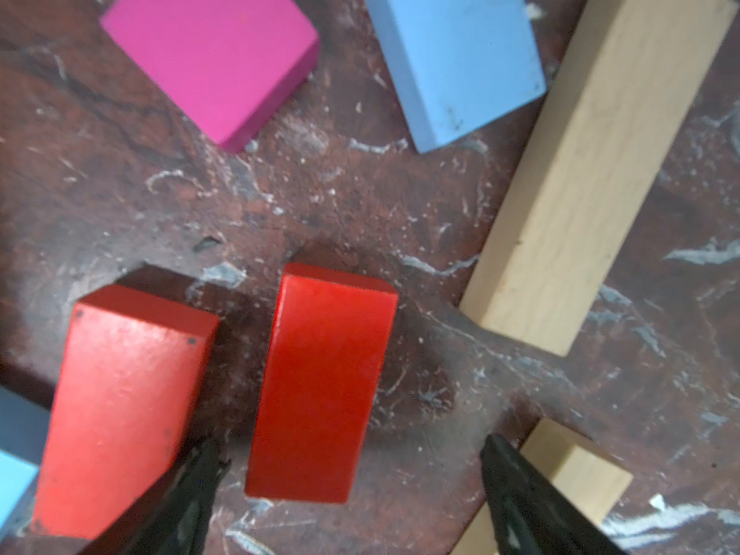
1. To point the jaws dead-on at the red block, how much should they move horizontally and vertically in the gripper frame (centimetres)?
Left 0.7 cm, then up 2.9 cm
